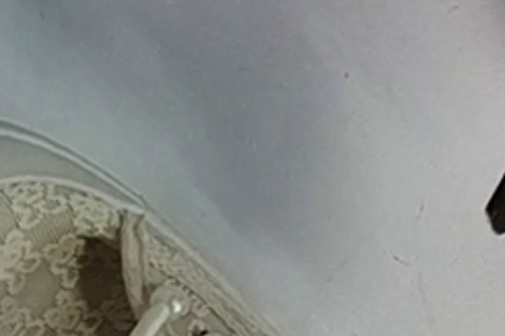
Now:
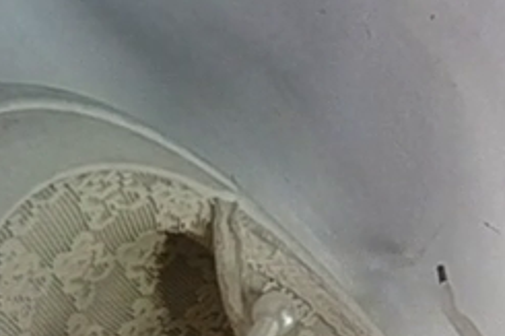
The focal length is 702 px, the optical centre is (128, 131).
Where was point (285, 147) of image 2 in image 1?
[202, 183]
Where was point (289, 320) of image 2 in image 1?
[179, 308]
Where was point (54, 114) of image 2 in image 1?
out of view
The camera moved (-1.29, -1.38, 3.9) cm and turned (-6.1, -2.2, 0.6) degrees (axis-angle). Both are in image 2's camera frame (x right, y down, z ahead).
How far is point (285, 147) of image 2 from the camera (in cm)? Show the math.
In image 1: (202, 183)
Lens distortion: small
With the camera's turn undone = (202, 183) rotated by (6.1, 2.2, -0.6) degrees = (229, 107)
Parallax in x = 229 - 285 = -56 px
Pixels from centre = 229 - 128 = 101 px
Depth = (focal length * move right - pixels from centre * move ahead) / parallax = (702 * (-1.29) - 101 * 3.9) / (-56) = (-905.58 - 393.9) / (-56) = -1299.48 / (-56) = 23.2 cm
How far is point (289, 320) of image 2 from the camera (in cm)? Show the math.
In image 1: (179, 308)
Lens distortion: too large to triangulate
Estimated depth ~ 14.1 cm
